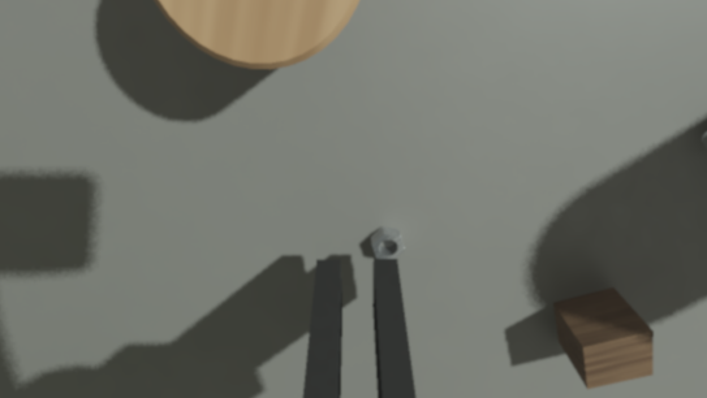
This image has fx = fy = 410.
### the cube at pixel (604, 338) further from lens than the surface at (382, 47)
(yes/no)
yes

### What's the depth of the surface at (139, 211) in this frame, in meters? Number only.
0.131

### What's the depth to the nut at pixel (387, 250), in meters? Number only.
0.138

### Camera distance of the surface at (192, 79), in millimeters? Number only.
113

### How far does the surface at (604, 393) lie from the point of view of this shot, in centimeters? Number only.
17.6

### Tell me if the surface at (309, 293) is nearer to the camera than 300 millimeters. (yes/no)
yes

